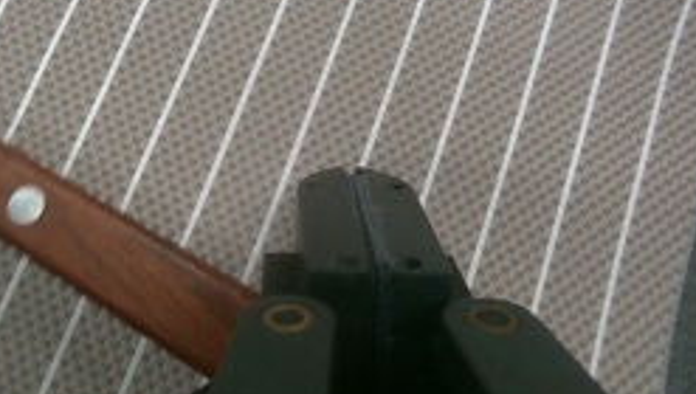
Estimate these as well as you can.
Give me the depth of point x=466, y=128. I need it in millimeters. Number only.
121
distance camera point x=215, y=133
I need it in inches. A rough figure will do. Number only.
4
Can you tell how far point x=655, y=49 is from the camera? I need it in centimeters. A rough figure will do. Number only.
13
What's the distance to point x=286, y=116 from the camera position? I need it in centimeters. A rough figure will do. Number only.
12
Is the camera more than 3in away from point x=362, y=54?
Yes.
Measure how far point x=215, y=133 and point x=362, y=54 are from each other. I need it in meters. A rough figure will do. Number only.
0.03
